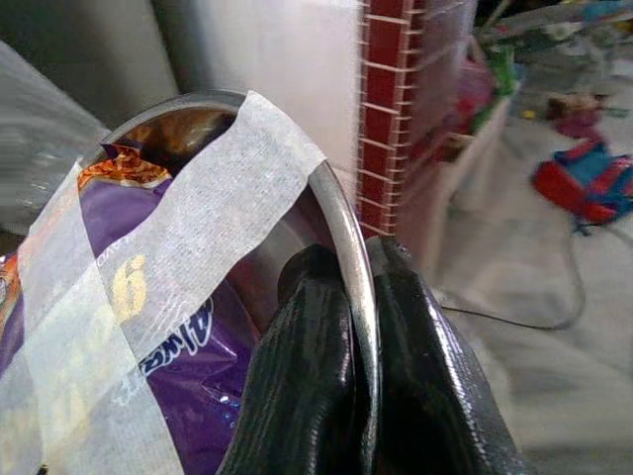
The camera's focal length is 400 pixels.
> How far are the round steel bowl located at x=340, y=223 and the surface at x=575, y=443 from each other?
95.5 centimetres
> What's the distance from my viewpoint to the round steel bowl located at x=340, y=223?
8.3 centimetres
> Any idea how far the surface at x=486, y=293 is from the surface at x=387, y=435?
103.2 centimetres
> Determine whether the surface at x=387, y=435 is positioned farther from the camera than the surface at x=202, y=303. True or false?
False
> Can you measure the surface at x=202, y=303 to the surface at x=480, y=159?
112.3 centimetres
> what is distance of the surface at x=575, y=443 to the camera
78.8 centimetres
